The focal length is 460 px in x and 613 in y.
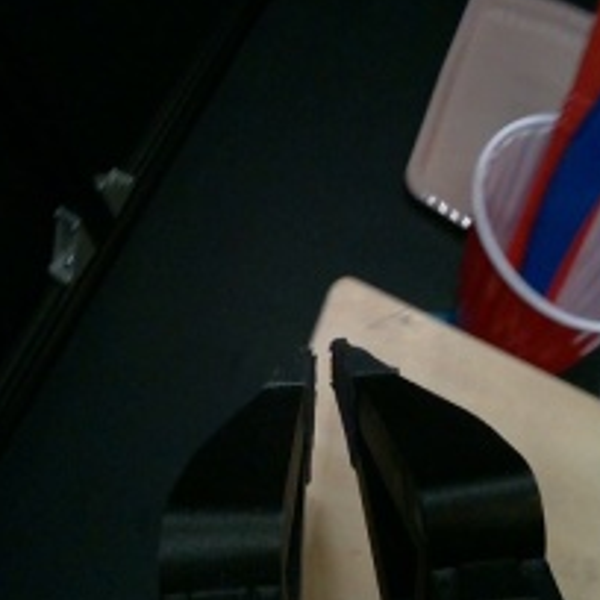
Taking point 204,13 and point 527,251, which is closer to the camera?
point 527,251

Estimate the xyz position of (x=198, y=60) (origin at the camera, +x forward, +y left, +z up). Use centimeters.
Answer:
(41.6, 9.2, 16.2)

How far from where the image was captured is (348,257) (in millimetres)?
359

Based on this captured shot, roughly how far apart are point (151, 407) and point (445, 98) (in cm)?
31.3

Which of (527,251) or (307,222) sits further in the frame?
(307,222)

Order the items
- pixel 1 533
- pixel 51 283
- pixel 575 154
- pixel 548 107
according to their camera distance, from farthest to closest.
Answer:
1. pixel 548 107
2. pixel 51 283
3. pixel 1 533
4. pixel 575 154

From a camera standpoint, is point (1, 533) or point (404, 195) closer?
point (1, 533)

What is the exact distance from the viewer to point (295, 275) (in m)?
0.355

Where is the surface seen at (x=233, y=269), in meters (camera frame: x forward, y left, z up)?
(0.359, 0.051, 0.018)

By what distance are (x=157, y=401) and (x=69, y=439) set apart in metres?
0.061

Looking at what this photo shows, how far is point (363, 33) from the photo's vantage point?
0.447 metres

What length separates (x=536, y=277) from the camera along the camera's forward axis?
24.8 centimetres

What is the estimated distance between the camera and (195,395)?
1.067ft

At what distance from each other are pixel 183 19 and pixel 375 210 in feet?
0.669

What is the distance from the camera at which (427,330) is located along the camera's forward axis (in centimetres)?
21.6

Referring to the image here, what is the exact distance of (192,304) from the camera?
351 mm

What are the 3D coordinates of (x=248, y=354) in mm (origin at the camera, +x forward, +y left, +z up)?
(334, 37, -29)

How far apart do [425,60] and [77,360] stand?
360 mm

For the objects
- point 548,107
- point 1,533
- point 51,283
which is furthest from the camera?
point 548,107

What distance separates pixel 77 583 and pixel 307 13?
16.33 inches

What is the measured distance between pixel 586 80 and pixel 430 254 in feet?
0.512

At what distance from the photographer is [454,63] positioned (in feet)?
1.366

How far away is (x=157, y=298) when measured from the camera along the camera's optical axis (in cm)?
35.4
